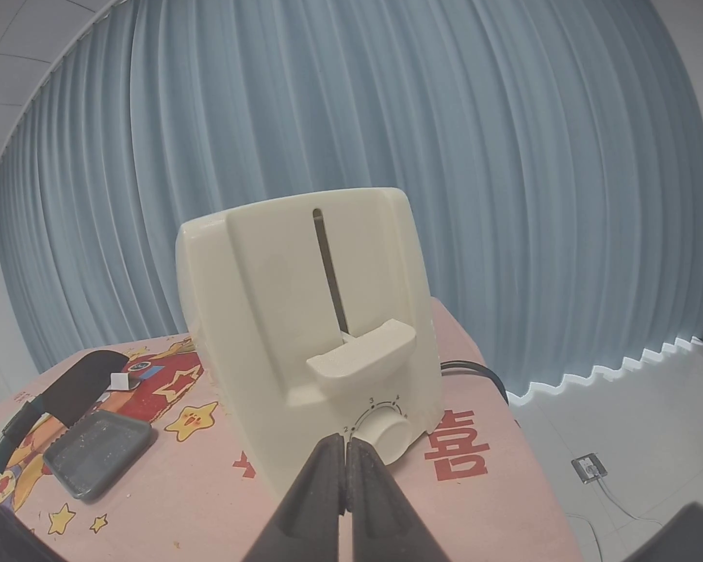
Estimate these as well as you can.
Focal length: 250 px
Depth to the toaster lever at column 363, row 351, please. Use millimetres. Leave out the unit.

103

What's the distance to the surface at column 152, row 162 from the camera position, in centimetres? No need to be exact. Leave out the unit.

92

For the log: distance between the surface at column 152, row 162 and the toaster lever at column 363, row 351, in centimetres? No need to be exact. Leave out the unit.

136

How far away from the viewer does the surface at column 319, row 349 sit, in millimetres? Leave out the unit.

103

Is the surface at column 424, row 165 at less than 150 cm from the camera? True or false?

true

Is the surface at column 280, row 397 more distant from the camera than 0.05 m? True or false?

true

